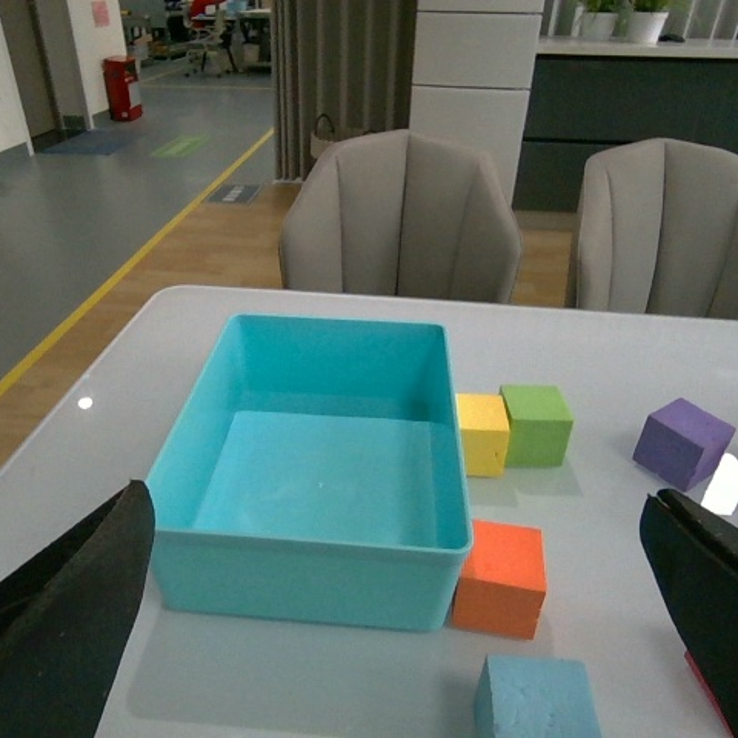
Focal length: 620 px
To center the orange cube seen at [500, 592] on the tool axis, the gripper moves 0.106 m right and 0.277 m down.
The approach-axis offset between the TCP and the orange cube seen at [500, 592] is 0.219 m.
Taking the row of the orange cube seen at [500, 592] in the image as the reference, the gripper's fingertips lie above it.
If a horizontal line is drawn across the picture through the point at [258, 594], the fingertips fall above it.
